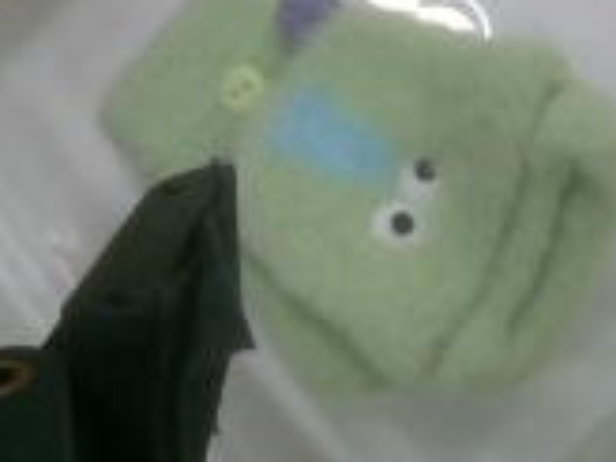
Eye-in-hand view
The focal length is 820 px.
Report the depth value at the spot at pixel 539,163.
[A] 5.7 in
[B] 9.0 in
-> A
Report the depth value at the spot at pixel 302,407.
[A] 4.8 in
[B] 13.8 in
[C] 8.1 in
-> C
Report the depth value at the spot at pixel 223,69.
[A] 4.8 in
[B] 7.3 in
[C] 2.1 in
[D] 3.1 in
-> B
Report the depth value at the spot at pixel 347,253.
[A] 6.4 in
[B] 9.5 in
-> A
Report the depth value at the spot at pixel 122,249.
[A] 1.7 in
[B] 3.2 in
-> B
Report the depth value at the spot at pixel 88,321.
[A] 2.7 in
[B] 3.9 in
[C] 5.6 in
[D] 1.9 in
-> A
